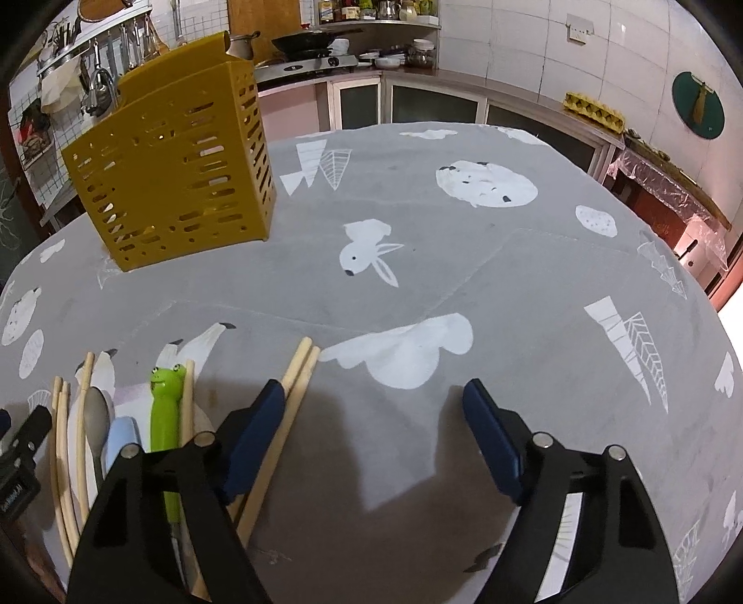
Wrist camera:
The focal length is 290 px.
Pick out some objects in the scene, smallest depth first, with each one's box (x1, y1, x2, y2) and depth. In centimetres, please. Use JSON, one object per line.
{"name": "wooden chopstick", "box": [192, 336, 317, 600], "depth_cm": 8.6}
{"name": "wooden chopstick", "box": [180, 360, 195, 446], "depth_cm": 10.6}
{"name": "green frog handle utensil", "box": [150, 364, 186, 524], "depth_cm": 11.1}
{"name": "gas stove", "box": [254, 55, 358, 89], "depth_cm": 77.4}

